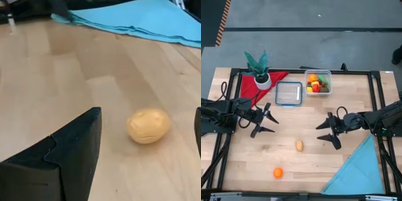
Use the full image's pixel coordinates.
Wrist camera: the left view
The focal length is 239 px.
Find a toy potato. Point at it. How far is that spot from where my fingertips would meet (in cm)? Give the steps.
Where the fingertips would meet: at (149, 117), depth ≈ 11.0 cm
Toy potato: at (148, 124), depth ≈ 28.9 cm
Ahead = object depth − fingertip depth = 28.9 − 11.0 = 17.9 cm
Right of the fingertips ≈ 1.5 cm
Down from the fingertips ≈ 4.0 cm
Distance = √(ahead² + right² + down²) = √(17.9² + 1.5² + 4.0²) = 18.4 cm
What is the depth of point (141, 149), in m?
0.295
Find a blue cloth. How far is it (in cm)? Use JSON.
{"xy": [143, 18], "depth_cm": 56.7}
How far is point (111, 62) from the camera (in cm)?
44.5
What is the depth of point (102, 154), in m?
0.291
